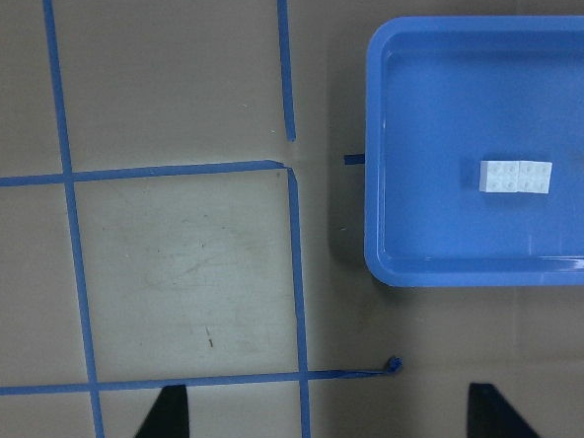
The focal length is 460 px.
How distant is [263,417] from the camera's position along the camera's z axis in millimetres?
525

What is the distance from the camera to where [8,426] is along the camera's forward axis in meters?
0.532

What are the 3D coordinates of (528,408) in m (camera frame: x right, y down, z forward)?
(0.270, 0.218, 0.517)

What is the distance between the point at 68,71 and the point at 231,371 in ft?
1.212

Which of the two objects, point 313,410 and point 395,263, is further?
point 313,410

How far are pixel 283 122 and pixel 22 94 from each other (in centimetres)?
27.8

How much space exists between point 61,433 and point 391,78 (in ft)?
1.793

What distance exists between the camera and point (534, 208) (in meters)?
0.487

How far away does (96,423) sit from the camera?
529 millimetres

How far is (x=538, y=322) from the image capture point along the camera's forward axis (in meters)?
0.504

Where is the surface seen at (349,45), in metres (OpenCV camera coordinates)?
(0.059, -0.178, 0.471)

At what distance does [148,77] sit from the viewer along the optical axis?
48.0 centimetres

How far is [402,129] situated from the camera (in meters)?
0.478

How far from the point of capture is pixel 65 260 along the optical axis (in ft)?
1.662

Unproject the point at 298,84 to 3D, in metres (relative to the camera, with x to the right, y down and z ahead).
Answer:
(0.007, -0.141, 0.477)

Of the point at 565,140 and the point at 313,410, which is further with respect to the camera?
the point at 313,410

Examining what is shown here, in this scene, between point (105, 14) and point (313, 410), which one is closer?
point (105, 14)

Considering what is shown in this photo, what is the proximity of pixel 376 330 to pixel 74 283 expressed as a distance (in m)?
0.341

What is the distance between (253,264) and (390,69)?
0.252 metres

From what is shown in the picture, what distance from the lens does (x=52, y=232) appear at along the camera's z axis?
19.79 inches
